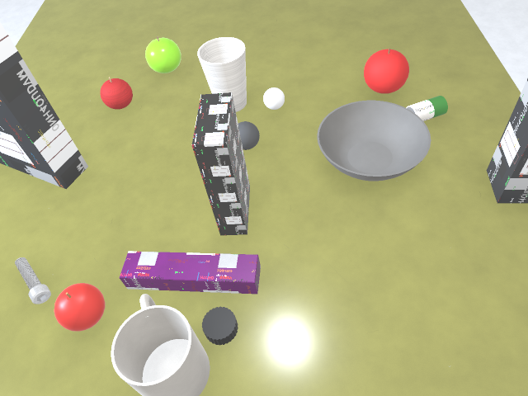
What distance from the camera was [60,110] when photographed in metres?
0.864

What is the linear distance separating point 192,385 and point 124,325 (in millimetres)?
99

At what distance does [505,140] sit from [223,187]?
394 mm

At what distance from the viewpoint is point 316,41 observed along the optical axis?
92.8cm

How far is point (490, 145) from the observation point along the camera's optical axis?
687 mm

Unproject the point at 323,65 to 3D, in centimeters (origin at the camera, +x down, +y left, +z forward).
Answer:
(-27.1, -12.2, 87.0)

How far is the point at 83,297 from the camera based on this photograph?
0.526m

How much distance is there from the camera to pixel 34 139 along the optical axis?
636 mm

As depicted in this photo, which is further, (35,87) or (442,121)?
(442,121)

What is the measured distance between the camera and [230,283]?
544 millimetres

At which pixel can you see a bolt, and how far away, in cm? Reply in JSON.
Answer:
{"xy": [32, 282], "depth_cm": 58.6}

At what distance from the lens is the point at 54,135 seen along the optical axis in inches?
26.25

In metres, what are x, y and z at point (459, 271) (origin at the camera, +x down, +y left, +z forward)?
(0.096, -0.255, 0.553)

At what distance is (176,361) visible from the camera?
1.681 feet

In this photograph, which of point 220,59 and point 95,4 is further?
point 95,4

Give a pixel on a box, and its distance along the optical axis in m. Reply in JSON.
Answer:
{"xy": [222, 162], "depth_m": 0.506}

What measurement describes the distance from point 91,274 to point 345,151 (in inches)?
17.12

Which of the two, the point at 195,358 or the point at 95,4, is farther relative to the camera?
the point at 95,4

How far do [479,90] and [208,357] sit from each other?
656 mm
